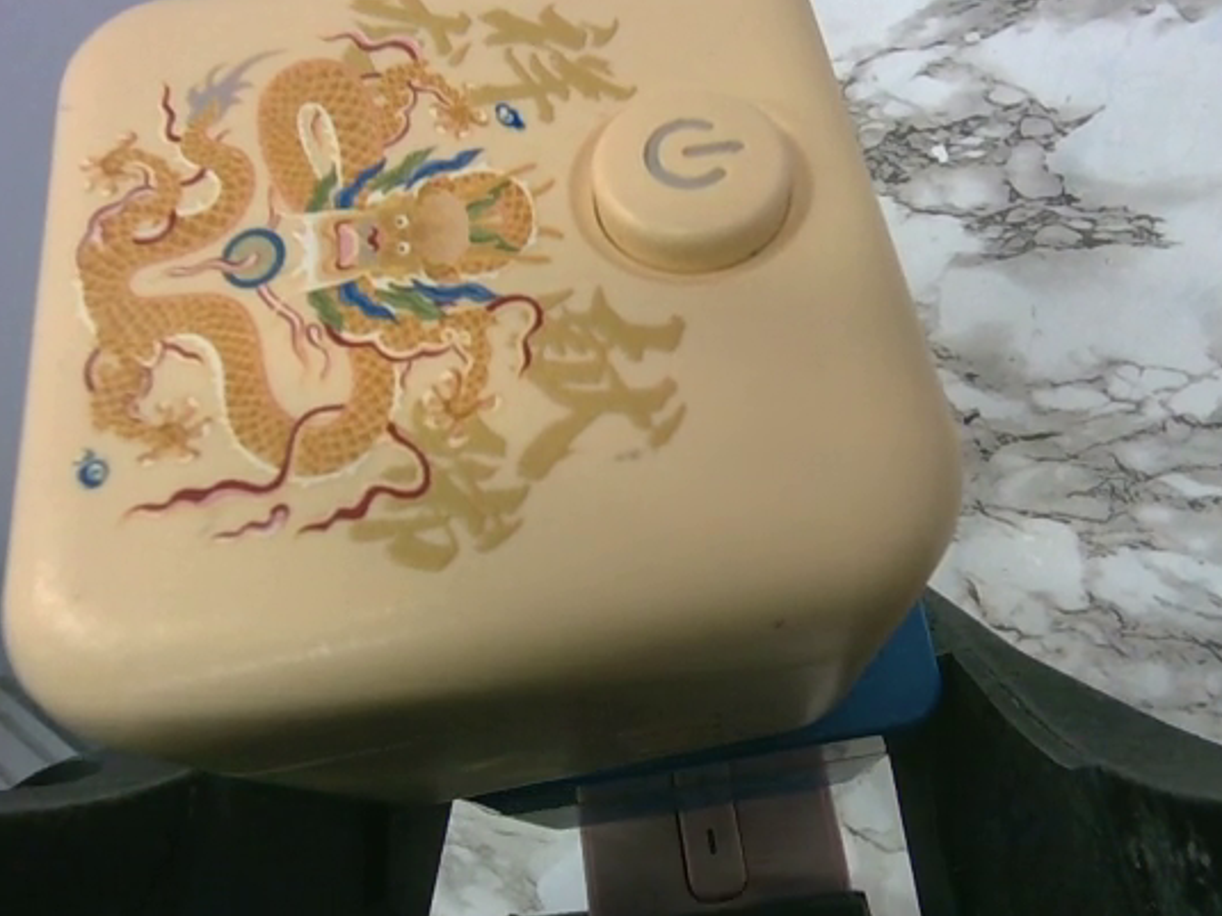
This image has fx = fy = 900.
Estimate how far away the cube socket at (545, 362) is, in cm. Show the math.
Real size ≈ 5.6 cm
Opposite edges: (22, 440), (912, 309)
Size in the image = √((912 − 22)² + (440 − 309)²) = 900 px
Distance = focal length × real size ÷ size in the image = 900 × 5.6 ÷ 900 = 5.6 cm
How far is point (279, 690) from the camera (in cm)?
5.1
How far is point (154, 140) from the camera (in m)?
0.061
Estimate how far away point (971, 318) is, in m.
0.329
